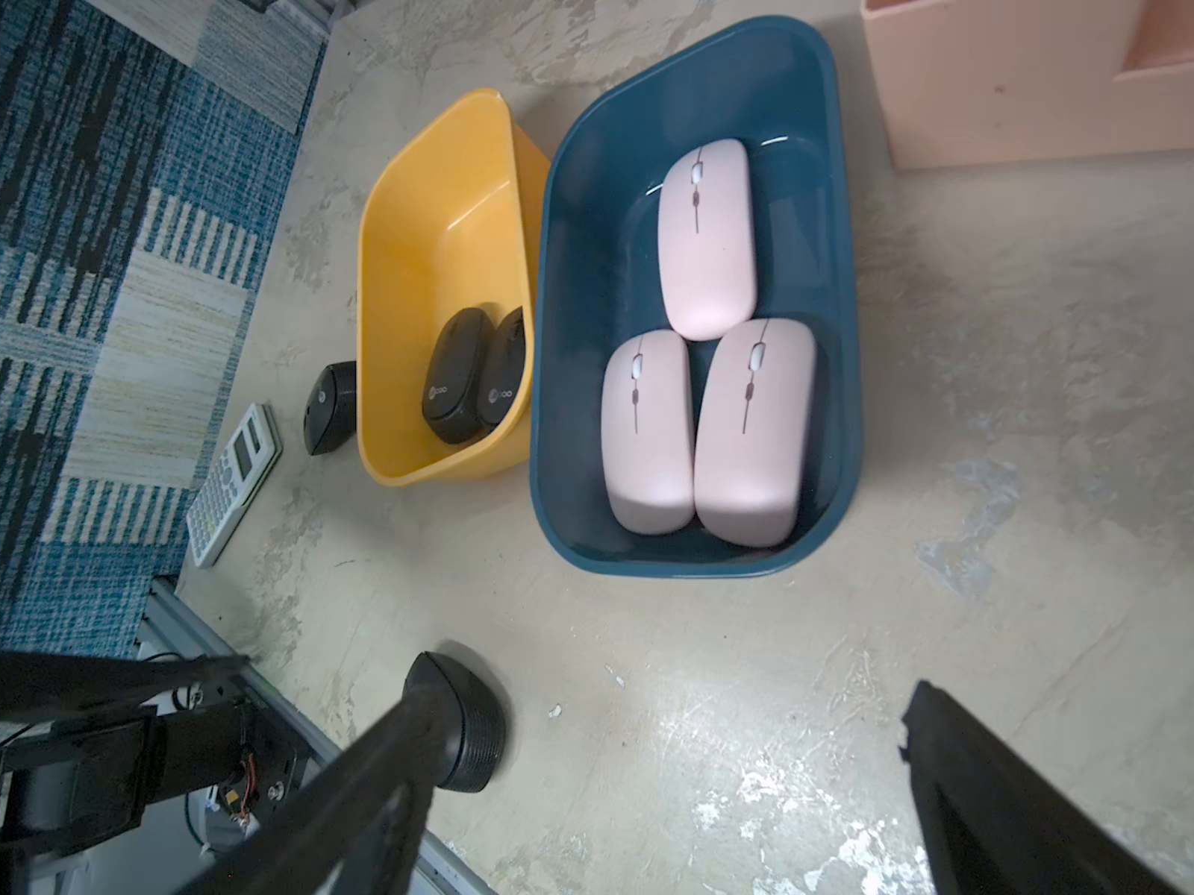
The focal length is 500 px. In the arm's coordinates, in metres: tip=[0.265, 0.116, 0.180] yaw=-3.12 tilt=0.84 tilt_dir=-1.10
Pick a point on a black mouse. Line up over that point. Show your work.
Black mouse: pixel (460, 352)
Going straight down, the gripper lands at: (828, 650)
Error right in the picture ~ -0.244 m
Error up in the picture ~ 0.183 m
Picture right, in the arm's axes = (cos(yaw), sin(yaw)) = (cos(-3.12), sin(-3.12)) = (-1.000, -0.022)
Picture up, in the arm's axes = (-sin(yaw), cos(yaw)) = (0.022, -1.000)
Move = error right * picture right + error up * picture up = -0.244 * (-1.000, -0.022) + 0.183 * (0.022, -1.000) = (0.248, -0.178) m
Goal = tip + move = (0.265, 0.116) + (0.248, -0.178) = (0.513, -0.062) m
Distance to move = sqrt(0.248**2 + (-0.178)**2) = 0.305 m
Lined up to begin with (within 0.02 m)? 0.305 >= 0.02, so no
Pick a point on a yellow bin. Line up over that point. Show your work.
Yellow bin: pixel (450, 231)
Going straight down, the gripper lands at: (828, 650)
Error right in the picture ~ -0.291 m
Error up in the picture ~ 0.304 m
Picture right, in the arm's axes = (cos(yaw), sin(yaw)) = (cos(-3.12), sin(-3.12)) = (-1.000, -0.022)
Picture up, in the arm's axes = (-sin(yaw), cos(yaw)) = (0.022, -1.000)
Move = error right * picture right + error up * picture up = -0.291 * (-1.000, -0.022) + 0.304 * (0.022, -1.000) = (0.298, -0.298) m
Goal = tip + move = (0.265, 0.116) + (0.298, -0.298) = (0.563, -0.182) m
Distance to move = sqrt(0.298**2 + (-0.298)**2) = 0.421 m
Lined up to begin with (within 0.02 m)? 0.421 >= 0.02, so no
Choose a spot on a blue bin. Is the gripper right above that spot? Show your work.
Blue bin: pixel (748, 88)
Going straight down, the gripper lands at: (828, 650)
Error right in the picture ~ -0.010 m
Error up in the picture ~ 0.263 m
Picture right, in the arm's axes = (cos(yaw), sin(yaw)) = (cos(-3.12), sin(-3.12)) = (-1.000, -0.022)
Picture up, in the arm's axes = (-sin(yaw), cos(yaw)) = (0.022, -1.000)
Move = error right * picture right + error up * picture up = -0.010 * (-1.000, -0.022) + 0.263 * (0.022, -1.000) = (0.016, -0.263) m
Goal = tip + move = (0.265, 0.116) + (0.016, -0.263) = (0.281, -0.147) m
Distance to move = sqrt(0.016**2 + (-0.263)**2) = 0.263 m
Lined up (within 0.02 m)? 0.263 >= 0.02, so no
